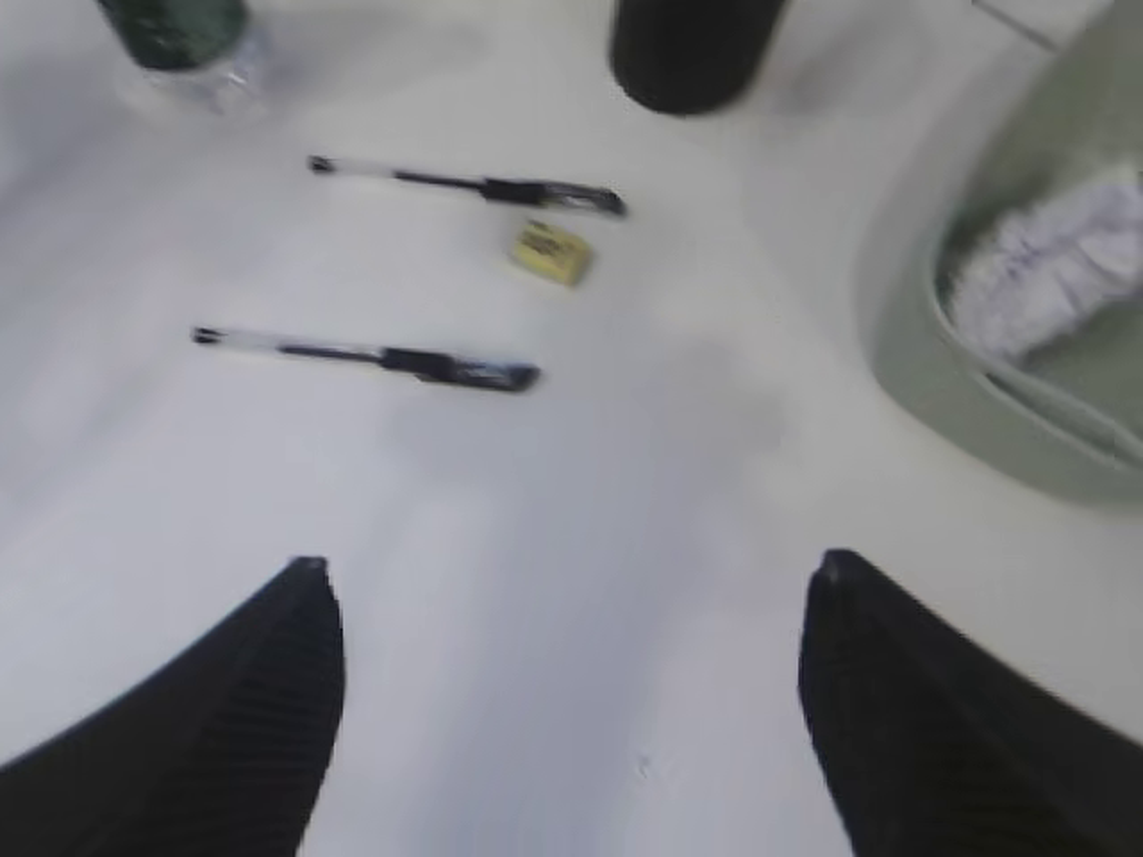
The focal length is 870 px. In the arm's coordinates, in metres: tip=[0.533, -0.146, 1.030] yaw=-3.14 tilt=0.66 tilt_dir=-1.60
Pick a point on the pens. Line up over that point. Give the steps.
Pens: pixel (365, 354)
Spot straight below the gripper: (542, 595)
Offset right in the picture ≈ -0.079 m
Offset up in the picture ≈ 0.106 m
Picture right, in the arm's axes = (cos(yaw), sin(yaw)) = (cos(-3.14), sin(-3.14)) = (-1.000, -0.002)
Picture up, in the arm's axes = (-sin(yaw), cos(yaw)) = (0.002, -1.000)
Move = offset right × picture right + offset up × picture up = -0.079 × (-1.000, -0.002) + 0.106 × (0.002, -1.000) = (0.079, -0.106) m
Target = tip + move = (0.533, -0.146) + (0.079, -0.106) = (0.612, -0.252) m
Distance to move = √(0.079² + (-0.106)²) = 0.132 m
Lined up before the move (within 0.02 m)? 0.132 ≥ 0.02, so no
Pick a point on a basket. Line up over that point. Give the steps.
Basket: pixel (1001, 384)
Spot straight below the gripper: (542, 595)
Offset right in the picture ≈ 0.159 m
Offset up in the picture ≈ 0.070 m
Picture right, in the arm's axes = (cos(yaw), sin(yaw)) = (cos(-3.14), sin(-3.14)) = (-1.000, -0.002)
Picture up, in the arm's axes = (-sin(yaw), cos(yaw)) = (0.002, -1.000)
Move = offset right × picture right + offset up × picture up = 0.159 × (-1.000, -0.002) + 0.070 × (0.002, -1.000) = (-0.159, -0.070) m
Target = tip + move = (0.533, -0.146) + (-0.159, -0.070) = (0.374, -0.216) m
Distance to move = √((-0.159)² + (-0.070)²) = 0.174 m
Lined up before the move (within 0.02 m)? 0.174 ≥ 0.02, so no
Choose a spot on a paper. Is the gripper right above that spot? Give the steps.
Paper: pixel (1056, 270)
Spot straight below the gripper: (542, 595)
Offset right in the picture ≈ 0.211 m
Offset up in the picture ≈ 0.129 m
Picture right, in the arm's axes = (cos(yaw), sin(yaw)) = (cos(-3.14), sin(-3.14)) = (-1.000, -0.002)
Picture up, in the arm's axes = (-sin(yaw), cos(yaw)) = (0.002, -1.000)
Move = offset right × picture right + offset up × picture up = 0.211 × (-1.000, -0.002) + 0.129 × (0.002, -1.000) = (-0.211, -0.129) m
Target = tip + move = (0.533, -0.146) + (-0.211, -0.129) = (0.322, -0.275) m
Distance to move = √((-0.211)² + (-0.129)²) = 0.247 m
Lined up (within 0.02 m)? 0.247 ≥ 0.02, so no
